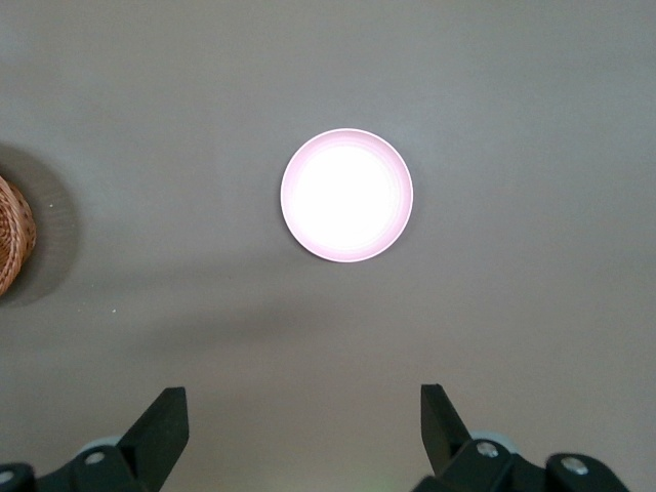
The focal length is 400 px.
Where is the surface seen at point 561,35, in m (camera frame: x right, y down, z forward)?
(0.347, -0.319, 0.590)

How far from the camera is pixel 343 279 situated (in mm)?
626

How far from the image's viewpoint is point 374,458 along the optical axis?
66.9 cm

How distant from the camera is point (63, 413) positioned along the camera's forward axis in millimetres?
636

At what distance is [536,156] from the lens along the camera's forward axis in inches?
24.10

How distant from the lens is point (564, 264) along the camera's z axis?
637 millimetres

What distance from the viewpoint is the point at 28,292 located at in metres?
0.609

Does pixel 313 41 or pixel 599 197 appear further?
pixel 599 197

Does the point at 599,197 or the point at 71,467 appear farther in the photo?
the point at 599,197

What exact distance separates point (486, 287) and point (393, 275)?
154mm

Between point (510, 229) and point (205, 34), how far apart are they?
0.547 meters

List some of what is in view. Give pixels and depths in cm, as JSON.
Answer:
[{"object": "pale pink round plate", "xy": [346, 195], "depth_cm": 60.0}]

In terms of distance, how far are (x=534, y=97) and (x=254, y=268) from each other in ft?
1.649

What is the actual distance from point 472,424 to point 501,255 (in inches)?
11.49

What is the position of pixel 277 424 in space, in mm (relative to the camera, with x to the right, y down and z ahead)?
(-88, 293, 654)

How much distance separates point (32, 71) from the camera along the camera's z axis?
22.32 inches

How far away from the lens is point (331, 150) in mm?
588

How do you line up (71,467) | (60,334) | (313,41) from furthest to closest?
1. (60,334)
2. (313,41)
3. (71,467)
